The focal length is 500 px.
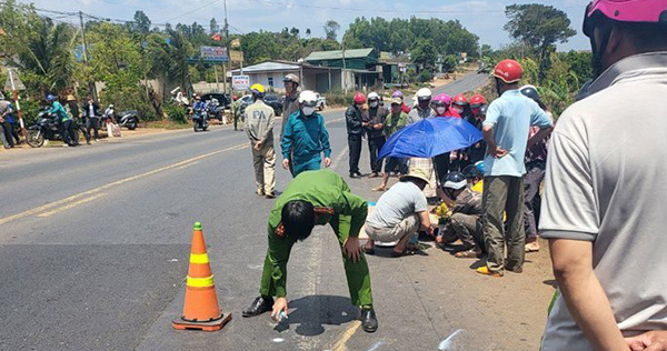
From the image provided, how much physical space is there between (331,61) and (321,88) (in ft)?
55.7

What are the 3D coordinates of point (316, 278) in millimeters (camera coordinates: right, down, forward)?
(-167, 999, 4879)

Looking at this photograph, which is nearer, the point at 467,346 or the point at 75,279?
the point at 467,346

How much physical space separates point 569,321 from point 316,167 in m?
5.57

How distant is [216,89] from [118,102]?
22237 mm

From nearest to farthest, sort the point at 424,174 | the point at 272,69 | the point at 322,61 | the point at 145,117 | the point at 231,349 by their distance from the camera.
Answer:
the point at 231,349 < the point at 424,174 < the point at 145,117 < the point at 272,69 < the point at 322,61

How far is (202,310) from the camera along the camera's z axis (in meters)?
3.83

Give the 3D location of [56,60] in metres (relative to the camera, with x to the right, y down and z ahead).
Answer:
(-12.14, -5.04, 21.98)

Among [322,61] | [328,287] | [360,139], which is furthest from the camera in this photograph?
[322,61]

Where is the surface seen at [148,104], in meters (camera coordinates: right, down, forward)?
(-11.03, -4.21, 29.94)

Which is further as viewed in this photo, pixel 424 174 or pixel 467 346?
pixel 424 174

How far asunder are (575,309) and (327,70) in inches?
2250

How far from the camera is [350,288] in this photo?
3.88 metres

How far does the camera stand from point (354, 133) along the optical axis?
35.0ft

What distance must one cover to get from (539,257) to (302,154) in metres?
3.26

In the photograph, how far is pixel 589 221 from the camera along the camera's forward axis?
4.53ft

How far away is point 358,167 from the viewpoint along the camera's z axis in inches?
468

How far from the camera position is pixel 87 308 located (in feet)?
13.6

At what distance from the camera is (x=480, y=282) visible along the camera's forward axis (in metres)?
4.80

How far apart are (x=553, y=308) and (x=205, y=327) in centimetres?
284

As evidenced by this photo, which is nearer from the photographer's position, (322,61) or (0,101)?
(0,101)

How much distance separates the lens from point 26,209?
299 inches

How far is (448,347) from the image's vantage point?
11.6ft
